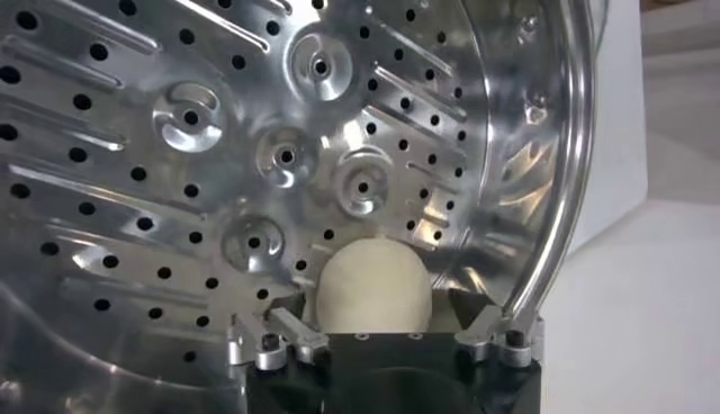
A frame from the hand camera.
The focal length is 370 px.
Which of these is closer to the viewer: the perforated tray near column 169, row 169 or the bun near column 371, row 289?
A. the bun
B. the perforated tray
B
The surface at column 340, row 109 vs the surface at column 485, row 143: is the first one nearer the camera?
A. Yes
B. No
A
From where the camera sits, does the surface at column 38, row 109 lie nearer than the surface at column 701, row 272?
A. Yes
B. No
A
